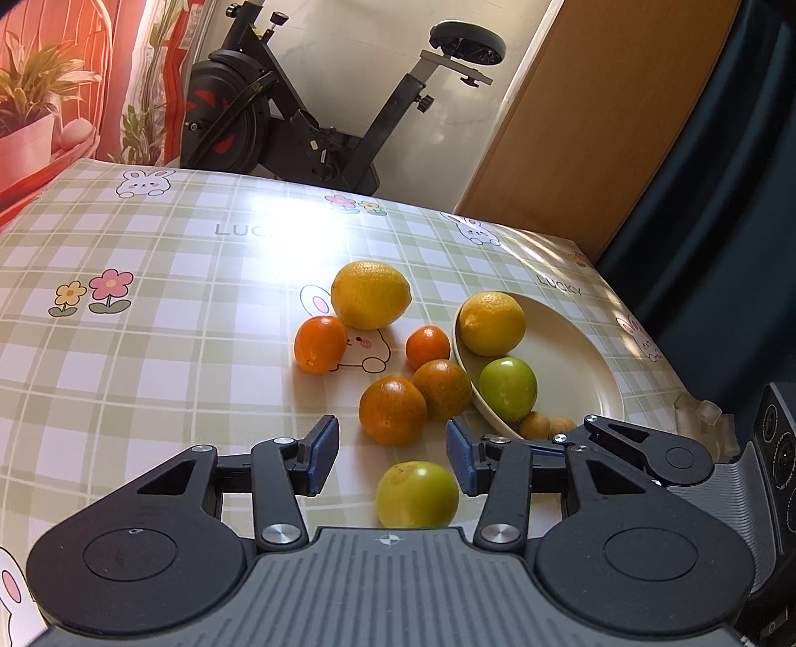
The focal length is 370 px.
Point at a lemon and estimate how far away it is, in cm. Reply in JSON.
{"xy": [371, 293], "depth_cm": 26.9}
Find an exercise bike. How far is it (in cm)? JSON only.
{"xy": [230, 133], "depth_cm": 96.8}
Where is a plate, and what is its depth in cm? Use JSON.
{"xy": [576, 380], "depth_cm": 34.4}
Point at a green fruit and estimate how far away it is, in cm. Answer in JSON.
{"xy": [507, 382], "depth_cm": 25.9}
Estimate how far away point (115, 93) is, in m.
0.44
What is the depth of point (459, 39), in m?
0.64
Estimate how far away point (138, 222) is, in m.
0.30
